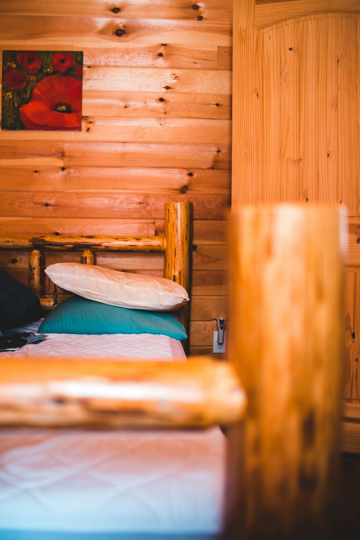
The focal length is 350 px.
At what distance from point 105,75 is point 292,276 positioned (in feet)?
6.82

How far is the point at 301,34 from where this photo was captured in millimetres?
1731

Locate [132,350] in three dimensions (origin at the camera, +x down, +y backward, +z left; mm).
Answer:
(279, -1196, 164)

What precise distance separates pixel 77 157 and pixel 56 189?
0.75 ft

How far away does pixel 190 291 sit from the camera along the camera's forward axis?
6.69 feet

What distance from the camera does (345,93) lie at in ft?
5.58

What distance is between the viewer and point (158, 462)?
2.04ft

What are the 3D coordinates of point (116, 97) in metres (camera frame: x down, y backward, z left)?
(-1.02, -2.05, 0.37)

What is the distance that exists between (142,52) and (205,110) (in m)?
0.49

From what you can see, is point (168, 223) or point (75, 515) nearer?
point (75, 515)

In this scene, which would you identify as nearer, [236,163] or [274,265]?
[274,265]

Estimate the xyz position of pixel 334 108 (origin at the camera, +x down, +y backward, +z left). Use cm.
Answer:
(-80, -171, -77)

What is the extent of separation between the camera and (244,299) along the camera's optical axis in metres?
0.43

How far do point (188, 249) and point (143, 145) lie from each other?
69 centimetres

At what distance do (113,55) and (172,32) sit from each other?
0.37 m

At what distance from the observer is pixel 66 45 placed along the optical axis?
203 centimetres

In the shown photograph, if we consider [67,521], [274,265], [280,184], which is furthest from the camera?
[280,184]

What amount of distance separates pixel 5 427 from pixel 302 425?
34cm

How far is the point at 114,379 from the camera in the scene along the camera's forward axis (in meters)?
0.39

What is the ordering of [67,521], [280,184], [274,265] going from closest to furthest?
[274,265]
[67,521]
[280,184]

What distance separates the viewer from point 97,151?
206 centimetres

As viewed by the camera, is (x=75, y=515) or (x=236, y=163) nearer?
(x=75, y=515)

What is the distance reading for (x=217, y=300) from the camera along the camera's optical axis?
2.13m
